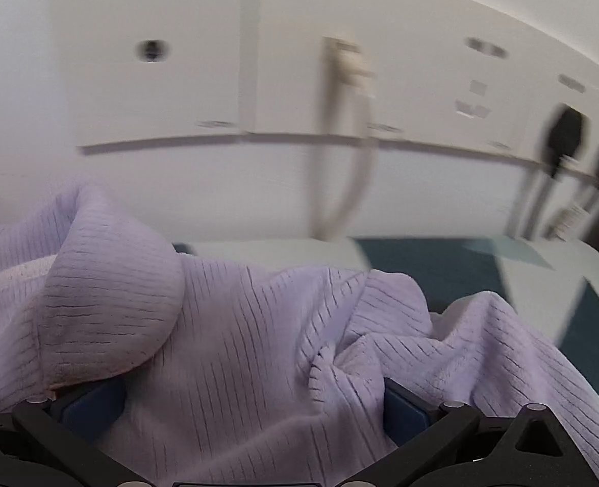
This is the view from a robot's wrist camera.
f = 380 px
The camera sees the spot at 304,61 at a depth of 17.6 cm.
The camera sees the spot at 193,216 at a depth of 21.9 cm.
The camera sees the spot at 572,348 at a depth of 17.4 cm.
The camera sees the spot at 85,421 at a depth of 8.3 cm.
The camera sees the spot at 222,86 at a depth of 17.6 cm.
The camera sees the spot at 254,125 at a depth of 19.4 cm.
